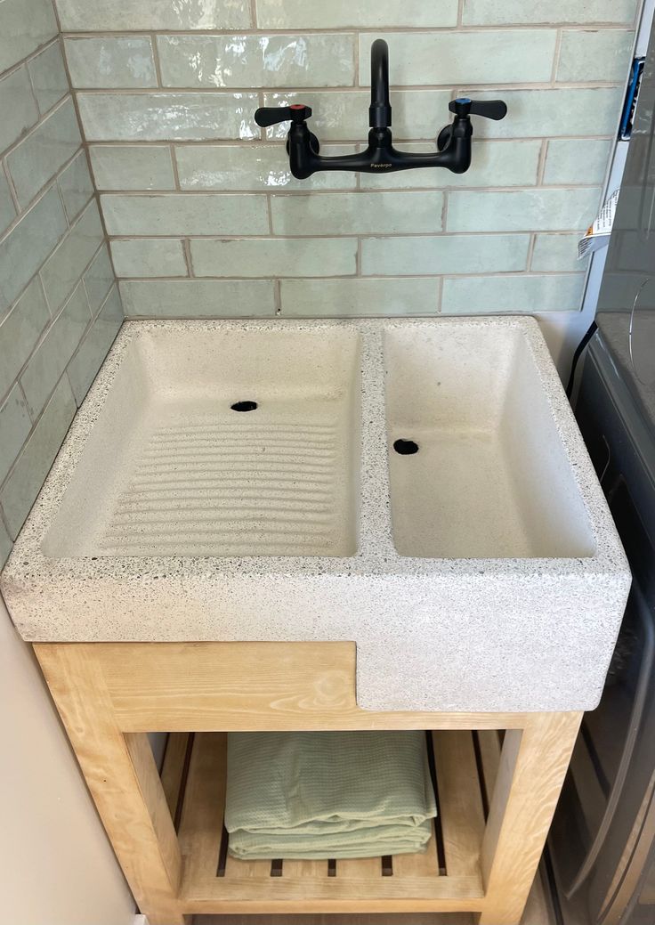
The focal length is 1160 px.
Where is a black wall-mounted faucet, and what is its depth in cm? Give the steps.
Location: (380, 132)
Edge pixels: (258, 124), (505, 117)
Apparent span = √((505 − 258)² + (124 − 117)²) = 247 px
True span ≈ 32.2 cm
Depth = focal length × true span / apparent span = 1160 × 32.2 / 247 = 151.2 cm
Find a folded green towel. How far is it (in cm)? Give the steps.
Location: (328, 793)
Edge pixels: (227, 796), (432, 793)
Apparent span = √((432 − 227)² + (796 − 793)²) = 205 px
True span ≈ 31.1 cm
Depth = focal length × true span / apparent span = 1160 × 31.1 / 205 = 176.0 cm
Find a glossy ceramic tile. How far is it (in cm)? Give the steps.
Location: (257, 60)
Edge pixels: (159, 58), (353, 60)
Apparent span = √((353 − 159)² + (60 − 58)²) = 194 px
True span ≈ 25.6 cm
Depth = focal length × true span / apparent span = 1160 × 25.6 / 194 = 153.1 cm
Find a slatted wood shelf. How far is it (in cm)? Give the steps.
Location: (326, 877)
Edge pixels: (181, 844), (481, 840)
Apparent span = √((481 − 181)² + (844 − 840)²) = 300 px
True span ≈ 44.9 cm
Depth = focal length × true span / apparent span = 1160 × 44.9 / 300 = 173.6 cm
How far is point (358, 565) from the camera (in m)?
1.325
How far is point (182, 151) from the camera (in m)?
1.588
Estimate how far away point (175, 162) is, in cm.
159.5
